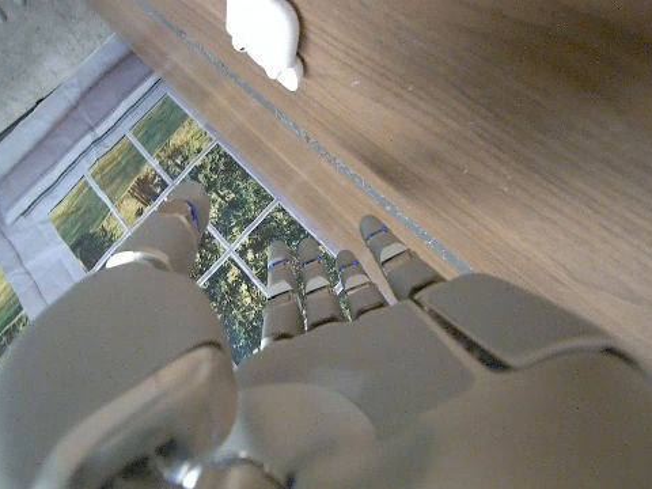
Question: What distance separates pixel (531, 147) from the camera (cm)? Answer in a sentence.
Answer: Its depth is about 14.6 cm.

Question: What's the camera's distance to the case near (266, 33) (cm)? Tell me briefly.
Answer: 19.0 cm, roughly.

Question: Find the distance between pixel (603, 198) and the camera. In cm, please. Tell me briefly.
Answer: Somewhere near 14.1 cm.

